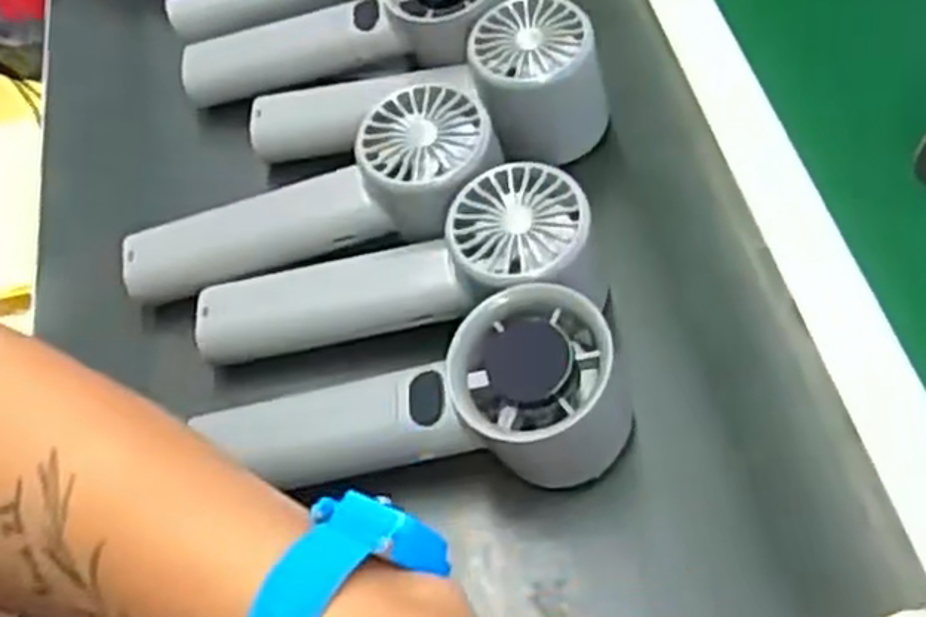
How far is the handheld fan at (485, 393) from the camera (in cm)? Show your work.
Opposite edges: (241, 464), (606, 316)
Actual size: about 14.2 cm
Size in the image = sqrt((606 - 241)^2 + (464 - 316)^2) = 394 px
Focal length: about 940 px
Depth = focal length * actual size / size in the image = 940 * 14.2 / 394 = 33.9 cm
